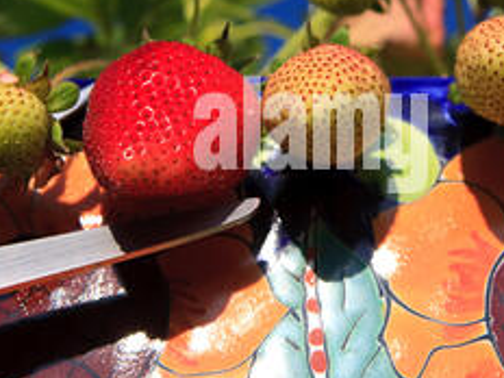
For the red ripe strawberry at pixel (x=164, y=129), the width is 1.3 inches.
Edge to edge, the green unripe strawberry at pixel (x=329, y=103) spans 1.0 inches.
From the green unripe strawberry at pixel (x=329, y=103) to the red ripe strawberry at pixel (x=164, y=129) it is 1.3 inches.
